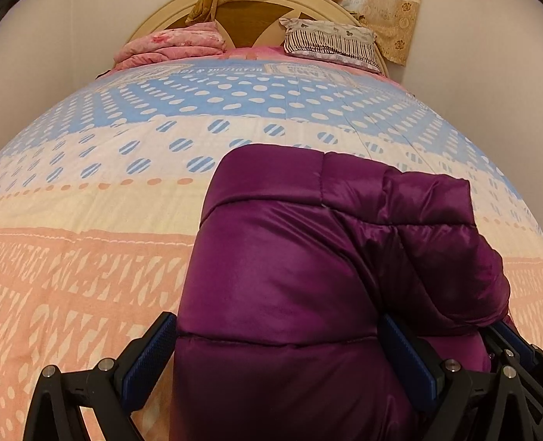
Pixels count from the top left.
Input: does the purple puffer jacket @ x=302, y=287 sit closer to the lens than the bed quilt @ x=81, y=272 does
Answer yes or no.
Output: Yes.
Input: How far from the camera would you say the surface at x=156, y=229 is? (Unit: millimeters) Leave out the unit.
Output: 168
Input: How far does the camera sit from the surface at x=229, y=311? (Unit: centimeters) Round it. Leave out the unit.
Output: 8
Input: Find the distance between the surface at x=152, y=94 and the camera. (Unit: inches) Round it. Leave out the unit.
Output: 17
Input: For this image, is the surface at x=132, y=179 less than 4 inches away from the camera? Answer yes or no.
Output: No.
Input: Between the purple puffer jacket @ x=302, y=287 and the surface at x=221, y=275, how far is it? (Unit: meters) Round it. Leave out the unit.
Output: 0.03
